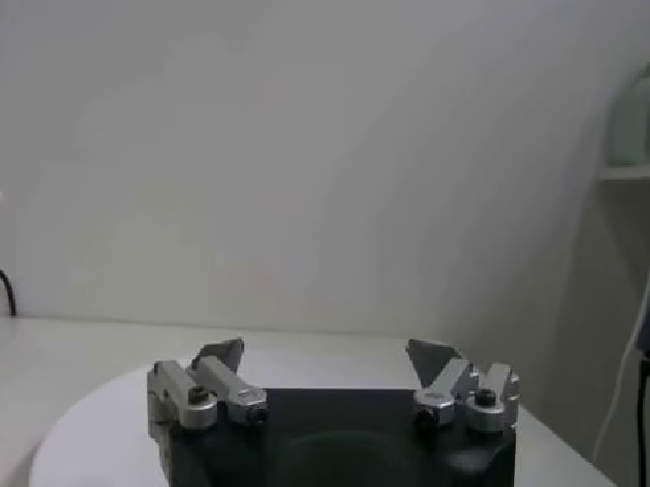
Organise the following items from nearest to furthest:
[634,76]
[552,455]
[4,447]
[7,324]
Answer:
[4,447], [552,455], [7,324], [634,76]

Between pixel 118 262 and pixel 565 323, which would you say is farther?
pixel 565 323

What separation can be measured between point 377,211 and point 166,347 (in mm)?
346

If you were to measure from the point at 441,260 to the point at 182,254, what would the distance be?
385mm

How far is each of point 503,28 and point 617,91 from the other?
206 mm

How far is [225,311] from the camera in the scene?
62.9cm

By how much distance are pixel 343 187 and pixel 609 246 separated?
17.29 inches

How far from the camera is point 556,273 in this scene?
696mm

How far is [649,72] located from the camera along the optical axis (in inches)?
26.35

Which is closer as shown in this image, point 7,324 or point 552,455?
point 552,455

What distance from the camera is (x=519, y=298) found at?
0.692m

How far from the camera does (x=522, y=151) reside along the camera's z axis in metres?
0.660

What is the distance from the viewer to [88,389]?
41.2 centimetres

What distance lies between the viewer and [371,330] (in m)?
0.663

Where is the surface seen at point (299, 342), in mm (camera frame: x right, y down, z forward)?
(-36, 138, 605)

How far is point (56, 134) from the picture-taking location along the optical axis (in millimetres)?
573

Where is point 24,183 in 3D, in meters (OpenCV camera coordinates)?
(-0.413, -0.083, 0.574)

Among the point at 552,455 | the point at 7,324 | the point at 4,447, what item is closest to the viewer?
the point at 4,447

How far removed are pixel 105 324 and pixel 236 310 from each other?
0.605ft

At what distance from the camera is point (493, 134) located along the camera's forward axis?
650mm

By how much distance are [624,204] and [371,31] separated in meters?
0.476

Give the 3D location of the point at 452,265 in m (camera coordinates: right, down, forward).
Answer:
(0.193, 0.033, 0.669)
